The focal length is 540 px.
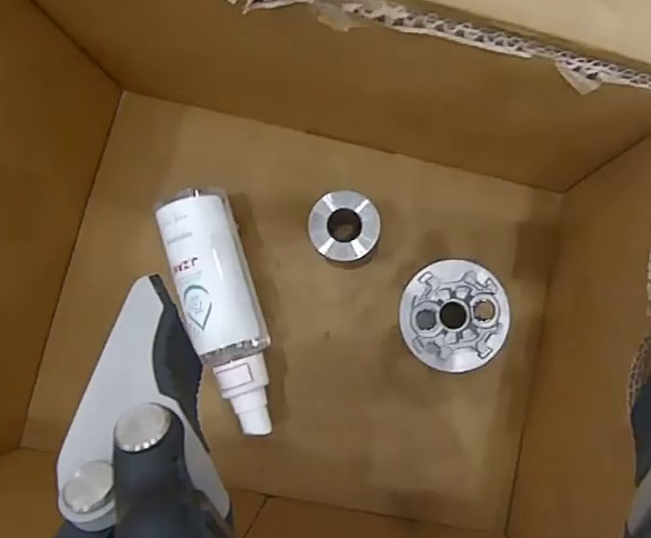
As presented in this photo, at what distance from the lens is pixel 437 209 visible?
35.0 cm

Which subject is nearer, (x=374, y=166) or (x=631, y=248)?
(x=631, y=248)

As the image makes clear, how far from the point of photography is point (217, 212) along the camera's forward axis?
32.3cm

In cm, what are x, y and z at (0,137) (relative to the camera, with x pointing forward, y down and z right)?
(29.0, -6.2, -15.5)

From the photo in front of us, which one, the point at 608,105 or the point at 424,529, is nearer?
the point at 608,105

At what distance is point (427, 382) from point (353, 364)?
1.85 inches

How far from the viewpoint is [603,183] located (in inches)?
11.06

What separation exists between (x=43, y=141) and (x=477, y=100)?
0.228 metres

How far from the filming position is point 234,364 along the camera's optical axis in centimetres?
32.3

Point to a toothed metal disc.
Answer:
[457, 315]

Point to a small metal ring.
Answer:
[344, 226]

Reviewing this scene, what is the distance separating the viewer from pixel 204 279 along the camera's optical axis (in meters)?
0.316

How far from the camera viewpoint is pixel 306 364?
0.346 m

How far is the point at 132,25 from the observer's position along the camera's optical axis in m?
0.280

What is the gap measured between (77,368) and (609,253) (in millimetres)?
307

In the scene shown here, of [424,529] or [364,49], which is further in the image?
[424,529]

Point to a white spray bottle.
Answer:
(212, 291)

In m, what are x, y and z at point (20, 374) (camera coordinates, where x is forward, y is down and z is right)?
(0.347, 0.060, -0.169)

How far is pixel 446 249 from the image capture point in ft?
1.136

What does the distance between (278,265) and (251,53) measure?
0.130 m
